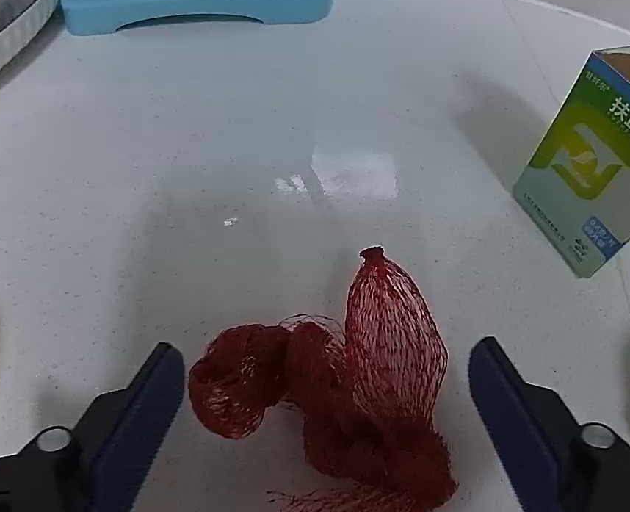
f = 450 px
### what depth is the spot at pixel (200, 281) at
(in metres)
Approximately 0.145 metres.

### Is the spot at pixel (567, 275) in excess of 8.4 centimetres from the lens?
yes

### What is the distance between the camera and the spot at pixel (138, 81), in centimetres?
Maybe 18.9 centimetres.

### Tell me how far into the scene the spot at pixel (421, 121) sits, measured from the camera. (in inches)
The depth is 7.5 inches.

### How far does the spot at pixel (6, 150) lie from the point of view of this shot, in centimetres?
Roughly 16.4 centimetres.

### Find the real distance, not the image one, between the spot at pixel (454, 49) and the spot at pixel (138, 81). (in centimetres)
Straight line: 16.6 centimetres.

